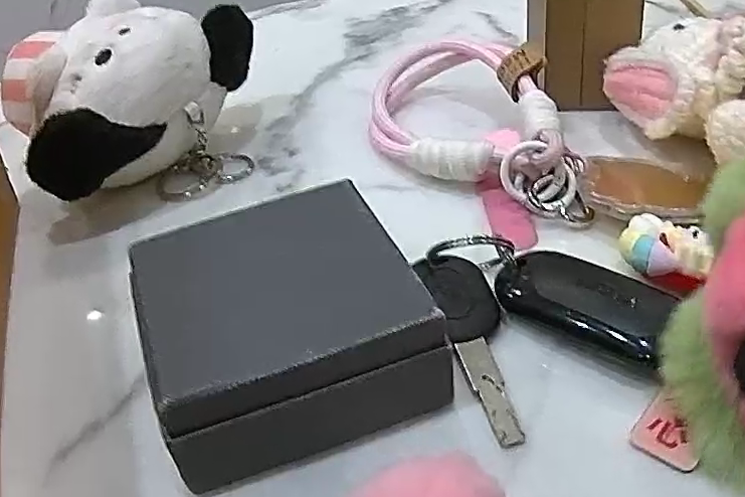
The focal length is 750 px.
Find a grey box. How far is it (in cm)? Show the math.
Location: (291, 323)
Edge pixels: (147, 376), (425, 287)
Span in pixels = √((425 - 147)² + (376 - 287)²) = 292 px
Physical span ≈ 7.2 cm
Distance = focal length × physical span / span in pixels = 750 × 7.2 / 292 = 18.5 cm
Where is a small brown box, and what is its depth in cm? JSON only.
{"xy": [582, 31], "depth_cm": 30.0}
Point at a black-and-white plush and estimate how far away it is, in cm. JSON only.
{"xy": [130, 92], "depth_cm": 25.3}
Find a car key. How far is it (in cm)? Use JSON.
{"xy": [587, 303], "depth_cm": 21.2}
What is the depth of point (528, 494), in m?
0.185
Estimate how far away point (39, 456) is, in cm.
19.5
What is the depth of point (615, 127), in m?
0.316
